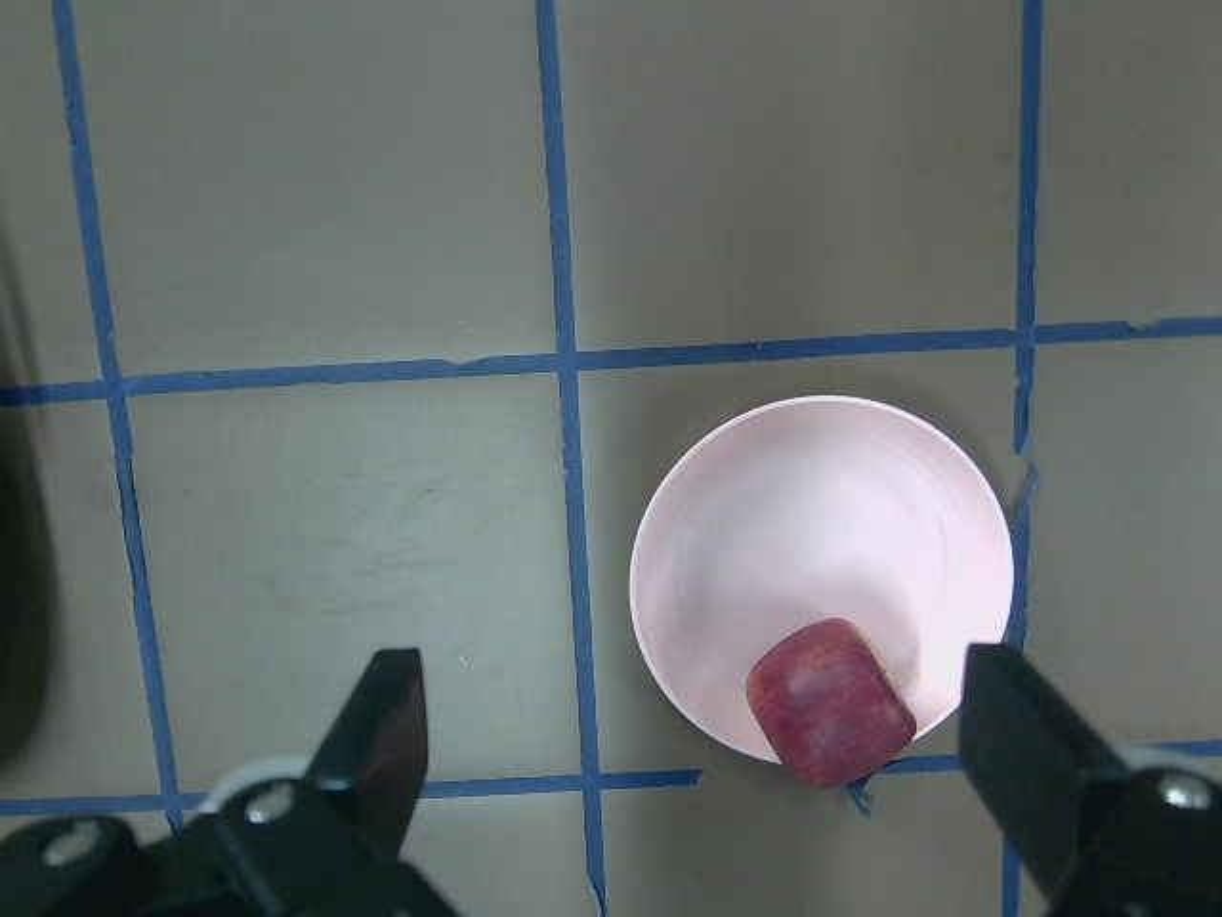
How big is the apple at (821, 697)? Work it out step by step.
Real span ≈ 7.5 cm
Edges: (786, 637), (868, 775)
Apparent span = √((868 - 786)² + (775 - 637)²) = 161 px
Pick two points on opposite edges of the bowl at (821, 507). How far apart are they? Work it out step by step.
Real span ≈ 19.6 cm
Edges: (631, 605), (1008, 541)
Apparent span = √((1008 - 631)² + (605 - 541)²) = 382 px
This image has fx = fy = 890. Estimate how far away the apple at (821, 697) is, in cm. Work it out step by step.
Distance = focal length · real span / apparent span = 890 · 7.5 / 161 = 41.5 cm
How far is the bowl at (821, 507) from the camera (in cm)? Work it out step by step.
Distance = focal length · real span / apparent span = 890 · 19.6 / 382 = 45.7 cm
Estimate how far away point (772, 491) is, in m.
0.475
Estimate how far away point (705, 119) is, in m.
0.449
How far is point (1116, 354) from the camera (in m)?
0.468
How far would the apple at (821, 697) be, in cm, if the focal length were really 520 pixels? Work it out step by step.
Distance = focal length · real span / apparent span = 520 · 7.5 / 161 = 24.2 cm
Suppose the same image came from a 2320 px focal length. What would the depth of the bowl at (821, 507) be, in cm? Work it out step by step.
Distance = focal length · real span / apparent span = 2320 · 19.6 / 382 = 119.0 cm
